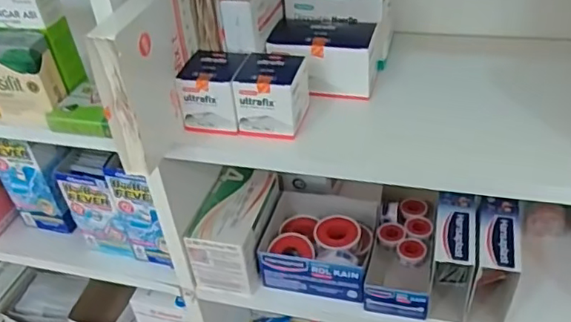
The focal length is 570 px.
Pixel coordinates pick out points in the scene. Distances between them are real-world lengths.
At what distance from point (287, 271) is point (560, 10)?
41.9 centimetres

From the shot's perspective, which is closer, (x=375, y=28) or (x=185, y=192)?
(x=375, y=28)

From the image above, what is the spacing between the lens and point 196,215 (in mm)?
659

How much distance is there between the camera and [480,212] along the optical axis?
1.992ft

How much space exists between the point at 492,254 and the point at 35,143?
0.53m

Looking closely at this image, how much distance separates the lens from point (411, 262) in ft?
2.19

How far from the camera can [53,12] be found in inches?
22.05

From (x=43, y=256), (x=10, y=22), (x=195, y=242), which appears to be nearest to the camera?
(x=10, y=22)

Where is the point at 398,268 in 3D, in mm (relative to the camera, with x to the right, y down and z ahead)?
(133, 126, 674)

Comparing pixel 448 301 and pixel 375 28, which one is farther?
pixel 448 301

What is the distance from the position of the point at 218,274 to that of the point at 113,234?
150 millimetres

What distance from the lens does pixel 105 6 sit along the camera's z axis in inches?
18.29

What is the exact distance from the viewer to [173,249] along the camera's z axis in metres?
0.64

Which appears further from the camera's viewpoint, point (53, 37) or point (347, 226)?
point (347, 226)

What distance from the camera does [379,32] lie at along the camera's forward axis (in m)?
0.57

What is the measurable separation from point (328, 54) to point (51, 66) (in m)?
0.28

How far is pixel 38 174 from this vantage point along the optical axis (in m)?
0.71

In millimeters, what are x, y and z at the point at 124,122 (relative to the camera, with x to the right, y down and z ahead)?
(-134, -32, 477)

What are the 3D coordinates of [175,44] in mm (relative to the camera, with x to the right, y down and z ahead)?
(-100, -105, 519)

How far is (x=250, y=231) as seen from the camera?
0.64 metres

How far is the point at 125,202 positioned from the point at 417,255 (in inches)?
13.49

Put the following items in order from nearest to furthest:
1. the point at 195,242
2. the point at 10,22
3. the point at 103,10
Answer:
1. the point at 103,10
2. the point at 10,22
3. the point at 195,242

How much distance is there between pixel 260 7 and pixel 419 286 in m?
0.35
